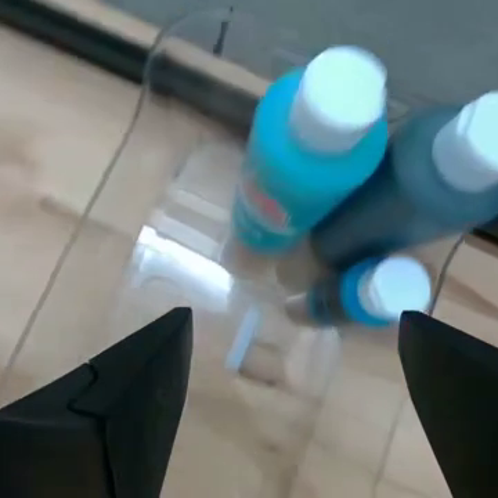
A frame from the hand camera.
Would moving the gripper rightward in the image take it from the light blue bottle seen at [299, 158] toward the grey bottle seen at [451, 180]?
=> yes
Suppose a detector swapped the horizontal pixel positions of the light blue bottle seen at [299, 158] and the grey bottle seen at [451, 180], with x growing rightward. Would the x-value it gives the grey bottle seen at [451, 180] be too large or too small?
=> too small
